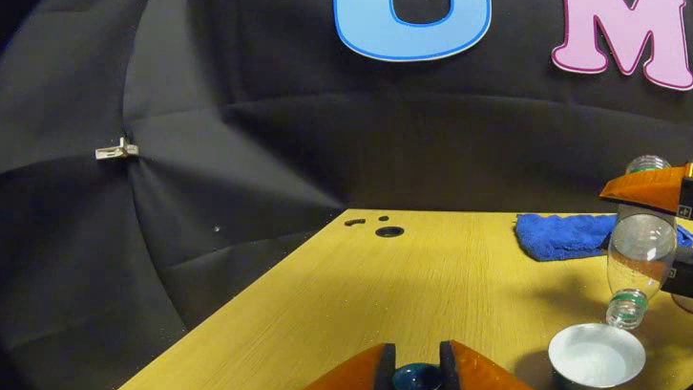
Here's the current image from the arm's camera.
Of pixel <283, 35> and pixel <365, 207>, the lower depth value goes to pixel <283, 35>.
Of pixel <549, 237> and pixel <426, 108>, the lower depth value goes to pixel <549, 237>.
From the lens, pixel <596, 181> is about 46.6 cm away.
